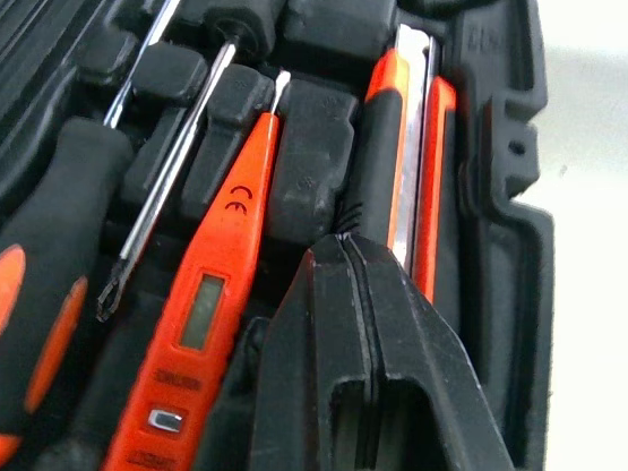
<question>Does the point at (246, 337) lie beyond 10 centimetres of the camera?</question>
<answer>Nope.</answer>
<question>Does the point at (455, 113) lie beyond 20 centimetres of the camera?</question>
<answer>Nope.</answer>
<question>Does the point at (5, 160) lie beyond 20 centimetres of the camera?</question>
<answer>Nope.</answer>
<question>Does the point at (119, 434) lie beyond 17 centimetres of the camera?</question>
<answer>Nope.</answer>
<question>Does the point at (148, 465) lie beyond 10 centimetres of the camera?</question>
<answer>Nope.</answer>
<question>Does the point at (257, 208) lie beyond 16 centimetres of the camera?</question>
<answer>Nope.</answer>
